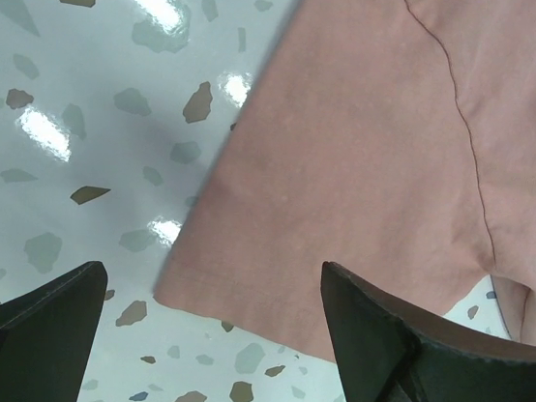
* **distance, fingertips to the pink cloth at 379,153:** 121 mm
